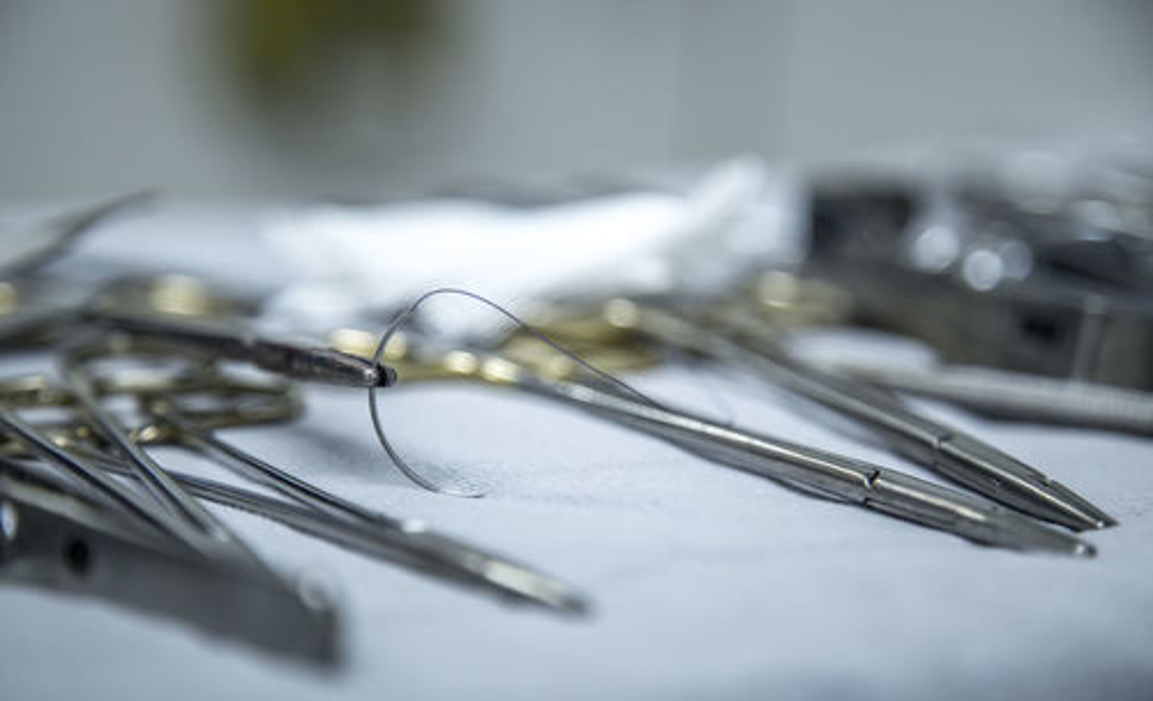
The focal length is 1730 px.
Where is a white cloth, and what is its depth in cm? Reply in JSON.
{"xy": [531, 247], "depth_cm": 36.1}
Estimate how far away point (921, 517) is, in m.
0.214
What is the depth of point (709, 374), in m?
0.298
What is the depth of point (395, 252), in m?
0.363
